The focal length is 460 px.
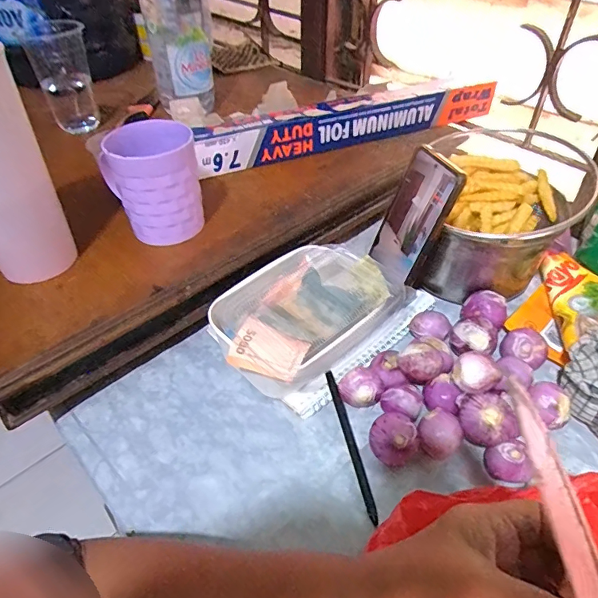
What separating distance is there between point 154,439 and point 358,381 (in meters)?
0.188

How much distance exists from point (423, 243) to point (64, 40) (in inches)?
22.37

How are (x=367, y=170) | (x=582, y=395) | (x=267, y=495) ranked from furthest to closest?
(x=367, y=170) → (x=582, y=395) → (x=267, y=495)

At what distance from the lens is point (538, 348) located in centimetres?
44.1

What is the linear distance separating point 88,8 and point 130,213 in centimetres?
51.3

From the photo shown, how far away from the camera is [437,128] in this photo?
663 mm

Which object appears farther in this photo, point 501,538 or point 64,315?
point 64,315

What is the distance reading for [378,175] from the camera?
0.577 metres

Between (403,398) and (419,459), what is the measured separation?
2.08 inches

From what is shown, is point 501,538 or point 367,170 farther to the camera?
point 367,170

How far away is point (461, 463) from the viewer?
38.8 cm

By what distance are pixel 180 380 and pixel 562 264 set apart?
1.506 ft

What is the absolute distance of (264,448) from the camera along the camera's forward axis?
0.401 m

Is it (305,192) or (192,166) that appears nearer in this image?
(192,166)

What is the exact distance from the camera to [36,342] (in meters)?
0.387

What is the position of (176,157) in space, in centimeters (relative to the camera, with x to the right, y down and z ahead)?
(-11.2, -12.9, 41.8)

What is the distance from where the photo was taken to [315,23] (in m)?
0.780

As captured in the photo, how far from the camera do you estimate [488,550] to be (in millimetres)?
235

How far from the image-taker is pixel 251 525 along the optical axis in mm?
354

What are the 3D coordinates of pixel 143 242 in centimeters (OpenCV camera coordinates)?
(-16.2, -5.9, 47.7)

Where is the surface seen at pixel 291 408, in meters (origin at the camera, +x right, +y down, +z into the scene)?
(-0.007, 0.101, 0.424)

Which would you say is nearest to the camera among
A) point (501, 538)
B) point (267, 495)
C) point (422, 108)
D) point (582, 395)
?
point (501, 538)

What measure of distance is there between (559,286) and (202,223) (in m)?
0.408
